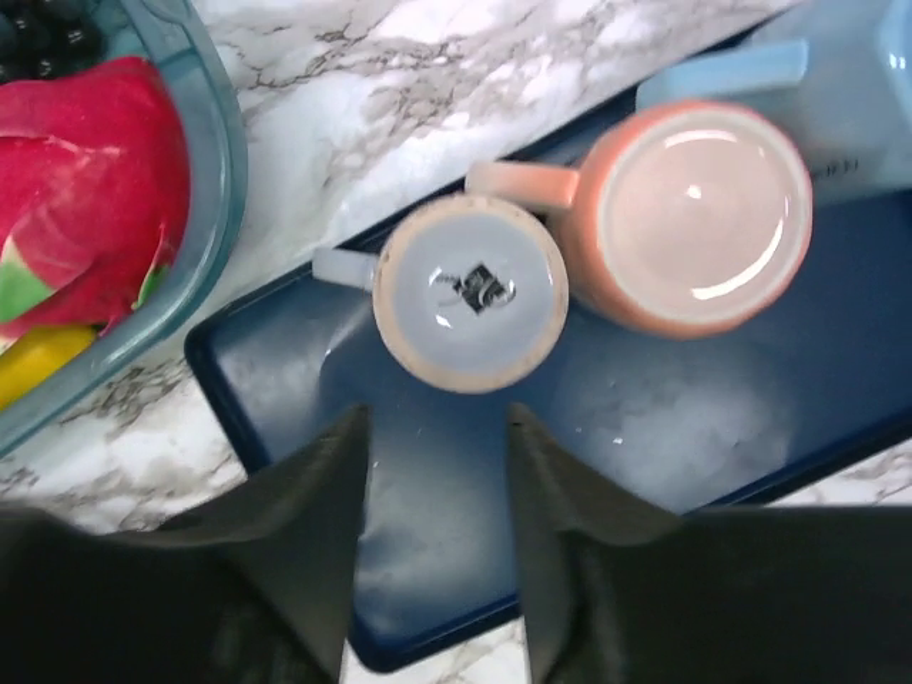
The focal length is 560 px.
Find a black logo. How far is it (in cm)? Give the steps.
Position in the image: (479, 288)
Opposite edges: (471, 270), (481, 310)
Size in the image = √((481 - 471)² + (310 - 270)²) = 41 px
Real size ≈ 1.4 cm
Distance from the camera = focal length × real size / size in the image = 560 × 1.4 / 41 = 19.1 cm
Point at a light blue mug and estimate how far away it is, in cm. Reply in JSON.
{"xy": [821, 70], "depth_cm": 17.7}
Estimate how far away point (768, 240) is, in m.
0.188
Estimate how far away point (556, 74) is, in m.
0.265
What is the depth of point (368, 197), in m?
0.278
